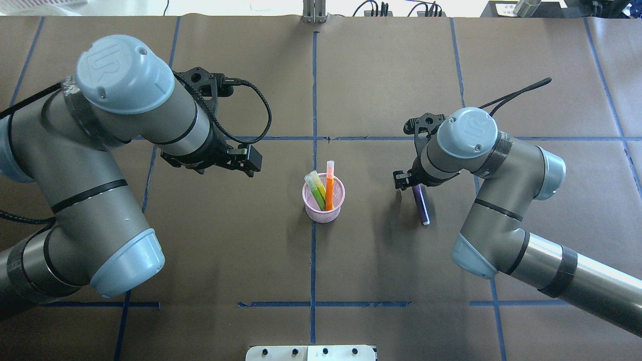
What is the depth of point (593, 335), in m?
0.74
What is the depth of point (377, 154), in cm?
88.5
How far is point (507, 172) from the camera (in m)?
0.53
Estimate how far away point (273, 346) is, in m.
0.72
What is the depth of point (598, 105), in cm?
93.9
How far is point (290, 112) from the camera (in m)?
0.93
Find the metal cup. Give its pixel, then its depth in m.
(524, 8), 1.076 m
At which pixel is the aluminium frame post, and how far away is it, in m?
(314, 11), 0.992 m
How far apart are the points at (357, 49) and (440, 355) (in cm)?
79.4
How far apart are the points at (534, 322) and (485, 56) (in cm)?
69.5
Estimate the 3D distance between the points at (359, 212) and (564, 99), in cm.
64.4
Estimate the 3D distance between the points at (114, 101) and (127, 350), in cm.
61.1
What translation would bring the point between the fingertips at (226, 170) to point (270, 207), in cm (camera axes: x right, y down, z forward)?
4.9, 8.2, 19.8
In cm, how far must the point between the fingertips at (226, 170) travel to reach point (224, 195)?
22.5
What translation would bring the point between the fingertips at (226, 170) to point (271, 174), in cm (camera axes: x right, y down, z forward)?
4.8, 0.3, 22.5
